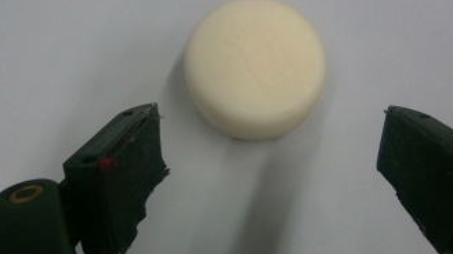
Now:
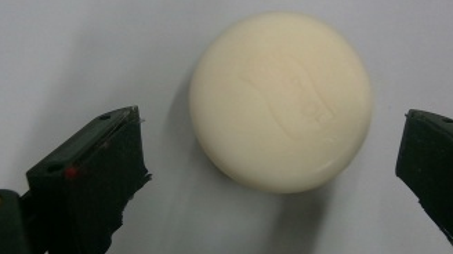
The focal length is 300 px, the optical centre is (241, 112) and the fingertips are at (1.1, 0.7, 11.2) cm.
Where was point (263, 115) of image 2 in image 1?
[241, 69]
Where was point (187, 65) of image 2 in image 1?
[183, 43]
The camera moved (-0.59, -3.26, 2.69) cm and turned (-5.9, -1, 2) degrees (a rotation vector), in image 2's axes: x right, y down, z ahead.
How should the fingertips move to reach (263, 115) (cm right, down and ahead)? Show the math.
Match in image 1: (241, 69)
Lens distortion: small
Without the rotation = (241, 69) rotated by (5.9, 1, -2) degrees = (244, 37)
Parallax in y = 37 - 115 = -78 px
Pixels from centre = 37 - 112 = -75 px
Depth = (focal length * move down - pixels from centre * move ahead) / parallax = (300 * (-3.26) - (-75) * 2.69) / (-78) = (-978 - (-201.75)) / (-78) = -776.25 / (-78) = 10.0 cm
Right of the camera = (x - centre x) * depth / focal length = (263 - 241) * 10.0 / 300 = 0.7 cm
Down from the camera = (y - centre y) * depth / focal length = (115 - 112) * 10.0 / 300 = 0.1 cm
From the fingertips = (right, down, depth) - fingertips = (0.7, 0.1, 10.0) - (1.1, 0.7, 11.2) = (-0.4, -0.6, -1.2) cm
Between the fingers? yes
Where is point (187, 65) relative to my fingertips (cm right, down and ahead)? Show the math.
Match in image 1: (183, 43)
Lens distortion: small
Without the rotation = (183, 43) rotated by (5.9, 1, -2) degrees = (184, 12)
Parallax in y = 12 - 65 = -53 px
Pixels from centre = 12 - 112 = -100 px
Depth = (focal length * move down - pixels from centre * move ahead) / parallax = (300 * (-3.26) - (-100) * 2.69) / (-53) = (-978 - (-269)) / (-53) = -709 / (-53) = 13.4 cm
Right of the camera = (x - centre x) * depth / focal length = (187 - 241) * 13.4 / 300 = -2.4 cm
Down from the camera = (y - centre y) * depth / focal length = (65 - 112) * 13.4 / 300 = -2.1 cm
From the fingertips = (right, down, depth) - fingertips = (-2.4, -2.1, 13.4) - (1.1, 0.7, 11.2) = (-3.5, -2.8, 2.2) cm
Between the fingers? no
